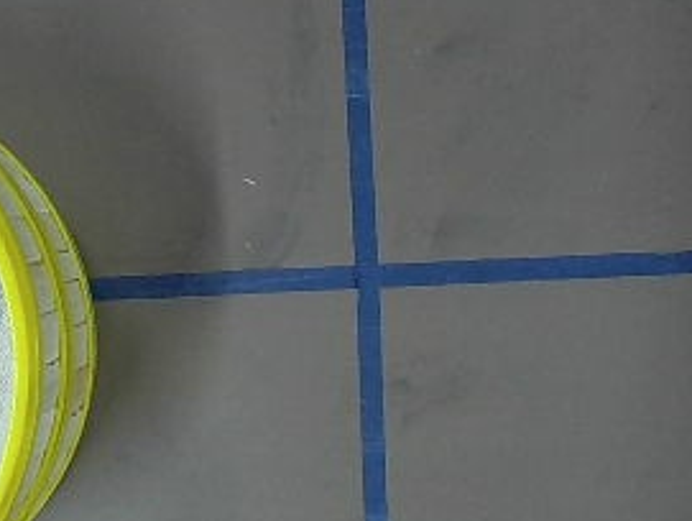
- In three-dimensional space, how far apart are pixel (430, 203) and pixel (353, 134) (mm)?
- about 43 mm
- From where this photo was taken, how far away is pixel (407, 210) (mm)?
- about 500 mm
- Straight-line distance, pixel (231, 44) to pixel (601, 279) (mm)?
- about 184 mm
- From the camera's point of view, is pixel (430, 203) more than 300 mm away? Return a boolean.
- true
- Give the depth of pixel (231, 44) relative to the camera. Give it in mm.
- about 492 mm
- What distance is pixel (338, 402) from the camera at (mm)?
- about 500 mm
